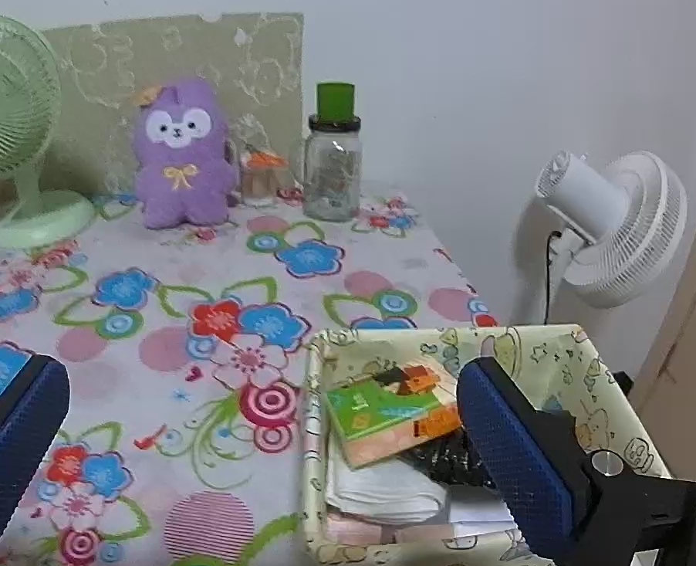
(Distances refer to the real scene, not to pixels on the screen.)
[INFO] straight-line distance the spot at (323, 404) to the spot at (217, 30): 60 centimetres
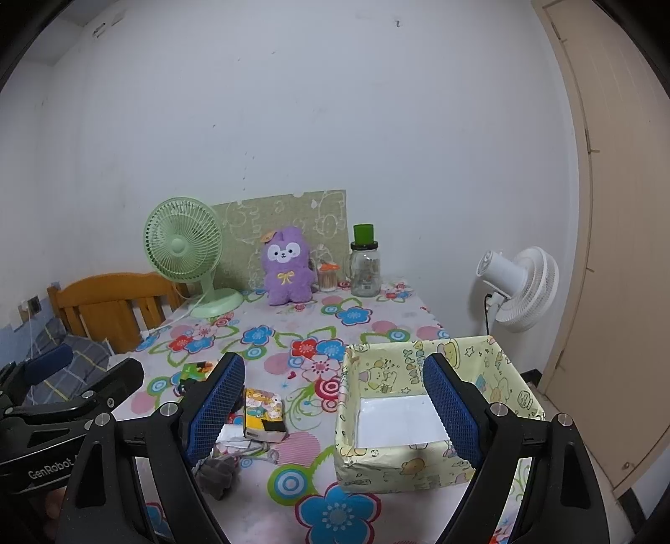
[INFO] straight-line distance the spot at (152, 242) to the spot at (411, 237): 74 centimetres
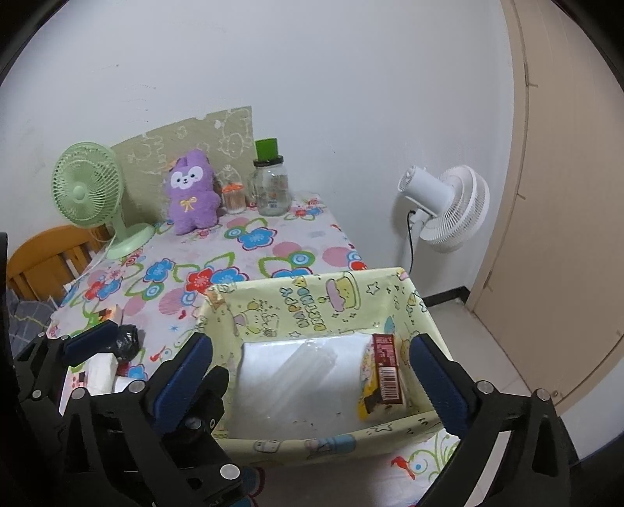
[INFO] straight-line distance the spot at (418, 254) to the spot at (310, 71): 80 centimetres
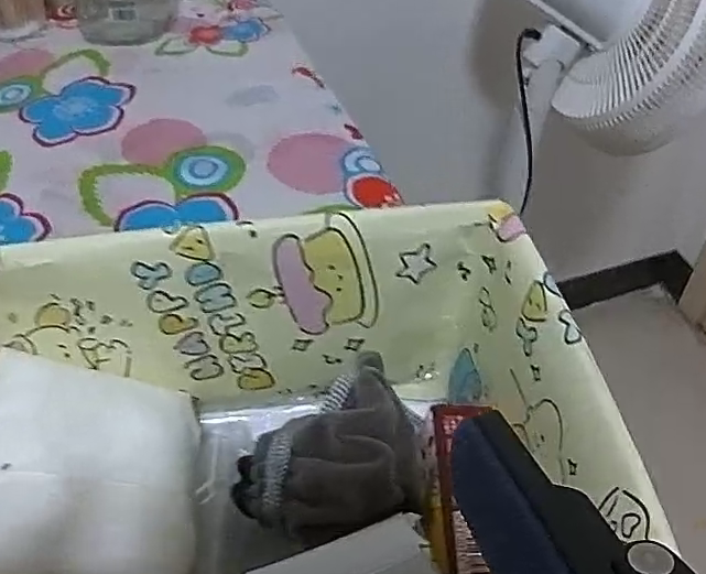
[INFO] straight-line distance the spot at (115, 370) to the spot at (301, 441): 7 centimetres
